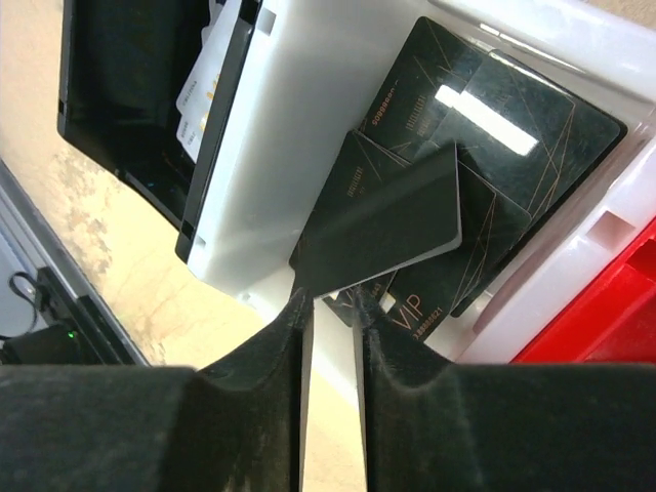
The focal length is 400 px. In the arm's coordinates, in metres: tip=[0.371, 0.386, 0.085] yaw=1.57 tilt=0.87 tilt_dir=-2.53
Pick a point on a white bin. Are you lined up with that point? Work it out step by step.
White bin: at (298, 134)
Where the gripper would land, going straight down: (358, 281)
Offset right in the picture ≈ -0.026 m
Offset up in the picture ≈ 0.059 m
Picture right, in the arm's axes = (cos(yaw), sin(yaw)) = (cos(1.57), sin(1.57)) = (0.001, 1.000)
Picture up, in the arm's axes = (-sin(yaw), cos(yaw)) = (-1.000, 0.001)
Move = offset right · picture right + offset up · picture up = -0.026 · (0.001, 1.000) + 0.059 · (-1.000, 0.001) = (-0.059, -0.026) m
New position = tip + move = (0.371, 0.386) + (-0.059, -0.026) = (0.312, 0.360) m
Distance to move = √((-0.059)² + (-0.026)²) = 0.064 m
Lined up (within 0.02 m)? 0.064 ≥ 0.02, so no
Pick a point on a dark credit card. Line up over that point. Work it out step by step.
Dark credit card: at (384, 231)
Where the gripper would land, going straight down: (358, 281)
Offset right in the picture ≈ 0.006 m
Offset up in the picture ≈ 0.020 m
Picture right, in the arm's axes = (cos(yaw), sin(yaw)) = (cos(1.57), sin(1.57)) = (0.001, 1.000)
Picture up, in the arm's axes = (-sin(yaw), cos(yaw)) = (-1.000, 0.001)
Move = offset right · picture right + offset up · picture up = 0.006 · (0.001, 1.000) + 0.020 · (-1.000, 0.001) = (-0.020, 0.006) m
New position = tip + move = (0.371, 0.386) + (-0.020, 0.006) = (0.351, 0.392) m
Distance to move = √((-0.020)² + 0.006²) = 0.021 m
Already lined up (within 0.02 m)? 0.021 ≥ 0.02, so no
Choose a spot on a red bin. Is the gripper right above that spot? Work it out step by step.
Red bin: at (604, 318)
Where the gripper would land, going straight down: (358, 281)
Offset right in the picture ≈ 0.084 m
Offset up in the picture ≈ 0.013 m (measured in the arm's xy plane; from this camera angle, the point appears below the landing spot)
Picture right, in the arm's axes = (cos(yaw), sin(yaw)) = (cos(1.57), sin(1.57)) = (0.001, 1.000)
Picture up, in the arm's axes = (-sin(yaw), cos(yaw)) = (-1.000, 0.001)
Move = offset right · picture right + offset up · picture up = 0.084 · (0.001, 1.000) + 0.013 · (-1.000, 0.001) = (-0.013, 0.084) m
New position = tip + move = (0.371, 0.386) + (-0.013, 0.084) = (0.358, 0.470) m
Distance to move = √((-0.013)² + 0.084²) = 0.085 m
Lined up (within 0.02 m)? 0.085 ≥ 0.02, so no
